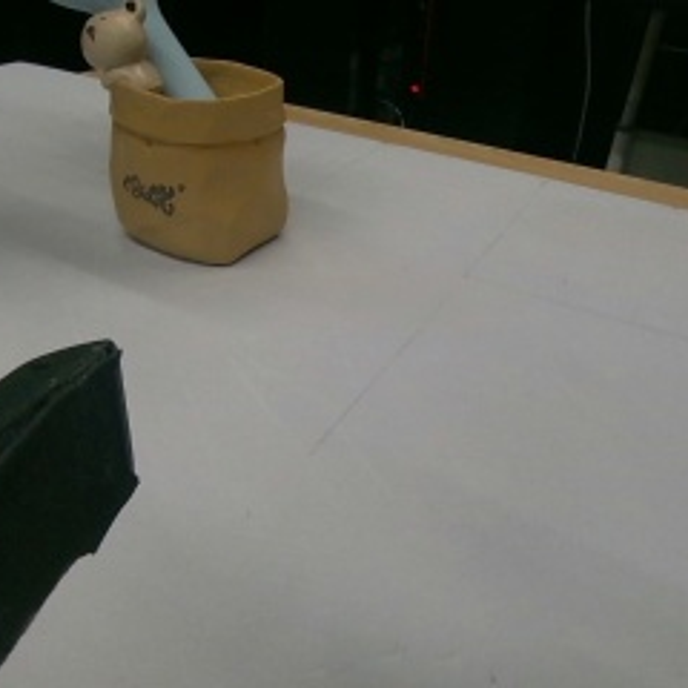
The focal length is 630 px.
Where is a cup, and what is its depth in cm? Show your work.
Position in the image: (199, 159)
Edge pixels: (109, 165), (281, 159)
Size in the image = √((281 - 109)² + (165 - 159)²) = 172 px
True size ≈ 7.8 cm
Depth = focal length × true size / size in the image = 630 × 7.8 / 172 = 28.6 cm
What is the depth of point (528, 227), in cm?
34.5
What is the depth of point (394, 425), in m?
0.211
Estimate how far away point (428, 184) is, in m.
0.390
